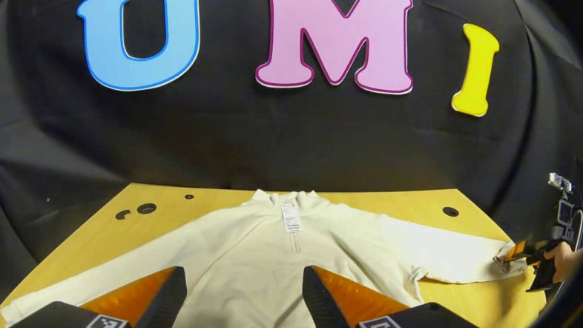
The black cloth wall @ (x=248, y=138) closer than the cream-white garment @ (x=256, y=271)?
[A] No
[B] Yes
A

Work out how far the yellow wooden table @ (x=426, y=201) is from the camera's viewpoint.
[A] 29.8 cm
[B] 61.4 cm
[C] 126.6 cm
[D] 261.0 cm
B

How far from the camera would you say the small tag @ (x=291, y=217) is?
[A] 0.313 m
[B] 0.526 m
B

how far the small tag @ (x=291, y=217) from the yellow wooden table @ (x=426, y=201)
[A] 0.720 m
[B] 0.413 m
B

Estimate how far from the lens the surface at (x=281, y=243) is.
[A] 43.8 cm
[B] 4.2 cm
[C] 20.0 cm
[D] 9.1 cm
A

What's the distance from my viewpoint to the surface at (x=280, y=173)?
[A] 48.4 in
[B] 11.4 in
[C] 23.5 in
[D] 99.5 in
C

